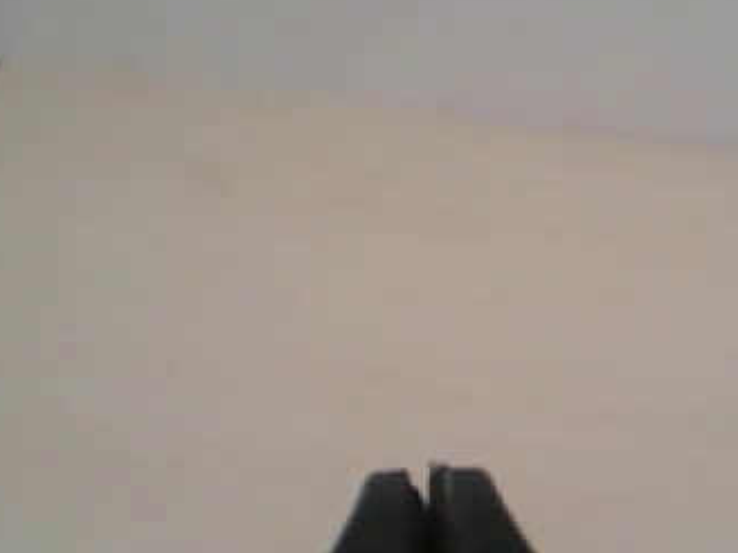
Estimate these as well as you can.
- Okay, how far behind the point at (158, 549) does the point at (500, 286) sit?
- Roughly 6.1 inches
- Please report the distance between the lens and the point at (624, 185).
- Roughly 25.5 inches
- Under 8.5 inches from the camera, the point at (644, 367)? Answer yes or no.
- No
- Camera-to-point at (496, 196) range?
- Roughly 24.7 inches
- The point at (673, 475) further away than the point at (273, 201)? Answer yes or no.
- No
